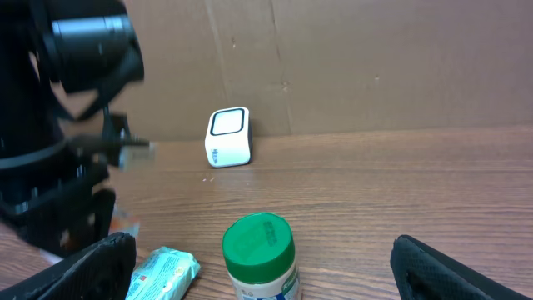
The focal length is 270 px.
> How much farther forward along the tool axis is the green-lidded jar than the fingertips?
Estimated 11.3 cm.
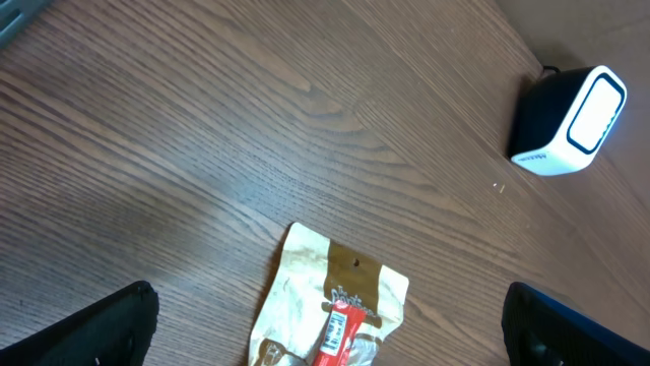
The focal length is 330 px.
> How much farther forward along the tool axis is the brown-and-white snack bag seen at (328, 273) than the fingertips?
Estimated 15.6 cm.
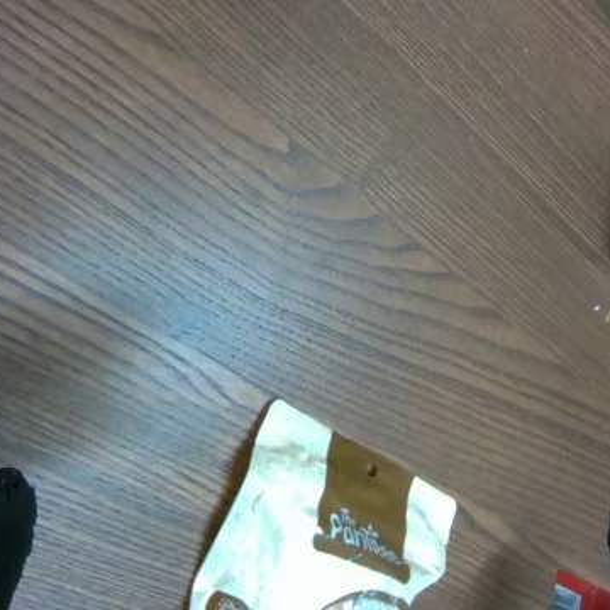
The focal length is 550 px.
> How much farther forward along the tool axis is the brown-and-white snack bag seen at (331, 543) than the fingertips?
Estimated 14.1 cm.
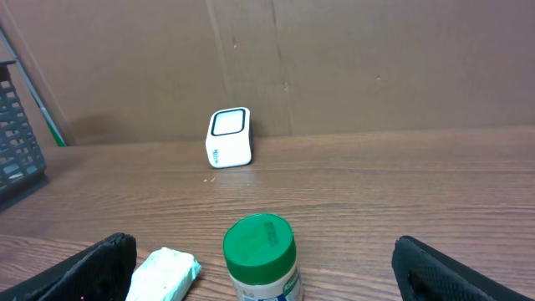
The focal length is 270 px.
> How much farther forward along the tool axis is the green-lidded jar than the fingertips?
Estimated 11.3 cm.
